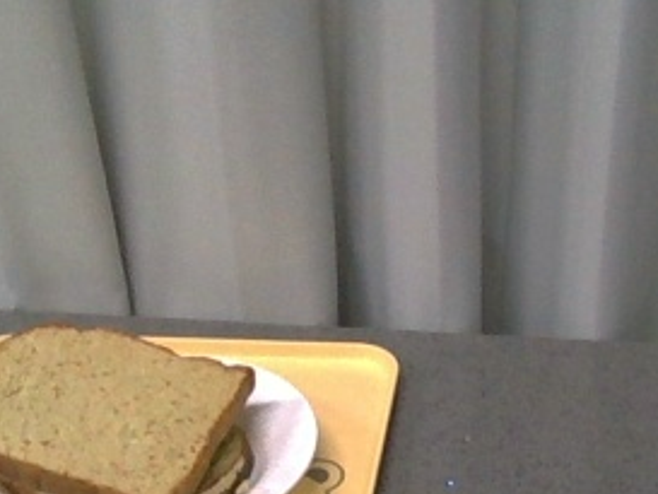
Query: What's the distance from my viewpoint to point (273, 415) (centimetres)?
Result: ~56.9 cm
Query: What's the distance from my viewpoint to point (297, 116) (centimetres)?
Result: ~68.8 cm
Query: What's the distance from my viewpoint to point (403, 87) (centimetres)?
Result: ~66.5 cm
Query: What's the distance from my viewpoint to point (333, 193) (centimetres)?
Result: ~73.6 cm
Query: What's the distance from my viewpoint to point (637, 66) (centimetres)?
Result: ~63.3 cm
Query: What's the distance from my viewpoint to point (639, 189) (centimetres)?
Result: ~67.5 cm
